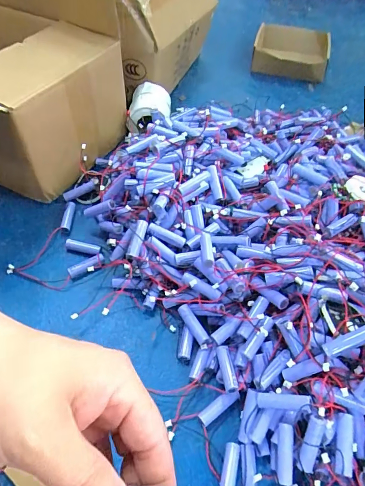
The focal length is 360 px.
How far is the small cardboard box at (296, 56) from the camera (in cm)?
82.6
